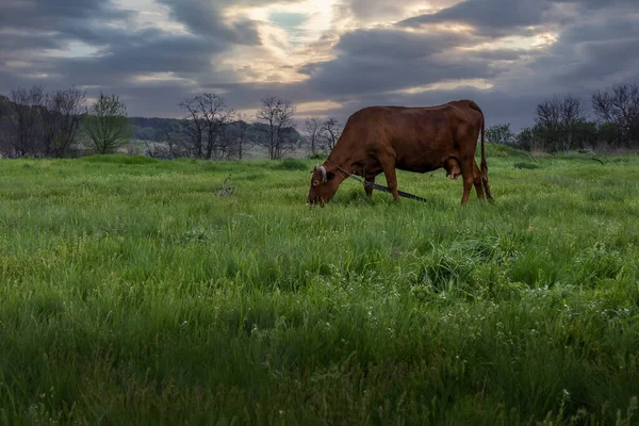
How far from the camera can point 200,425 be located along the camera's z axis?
1893mm

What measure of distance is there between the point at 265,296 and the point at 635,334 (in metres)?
2.43

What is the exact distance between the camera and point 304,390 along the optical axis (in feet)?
7.38

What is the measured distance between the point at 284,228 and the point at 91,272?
283cm

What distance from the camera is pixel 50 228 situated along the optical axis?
22.8 feet

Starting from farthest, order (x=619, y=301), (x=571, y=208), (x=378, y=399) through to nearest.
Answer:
(x=571, y=208), (x=619, y=301), (x=378, y=399)

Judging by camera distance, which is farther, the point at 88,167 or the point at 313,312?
the point at 88,167

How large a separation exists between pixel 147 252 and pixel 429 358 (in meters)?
3.33

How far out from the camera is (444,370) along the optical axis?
7.96ft

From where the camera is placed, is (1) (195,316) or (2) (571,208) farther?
(2) (571,208)

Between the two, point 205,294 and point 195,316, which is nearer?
point 195,316

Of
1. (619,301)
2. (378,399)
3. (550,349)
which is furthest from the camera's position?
(619,301)

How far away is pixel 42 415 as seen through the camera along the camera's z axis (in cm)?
197

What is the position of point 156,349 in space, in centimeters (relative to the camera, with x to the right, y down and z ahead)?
(-91, 76, 272)

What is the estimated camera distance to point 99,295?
3514 millimetres

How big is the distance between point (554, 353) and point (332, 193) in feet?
24.3

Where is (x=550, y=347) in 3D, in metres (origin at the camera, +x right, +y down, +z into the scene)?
(1.34, 0.78, 2.83)

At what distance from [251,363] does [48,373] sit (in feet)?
3.16

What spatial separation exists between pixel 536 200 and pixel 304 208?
440 cm

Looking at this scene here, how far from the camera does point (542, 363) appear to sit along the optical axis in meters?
2.43

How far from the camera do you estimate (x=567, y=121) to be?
7462 cm

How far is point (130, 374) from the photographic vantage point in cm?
240

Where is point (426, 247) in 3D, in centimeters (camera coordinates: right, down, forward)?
(126, 41, 574)
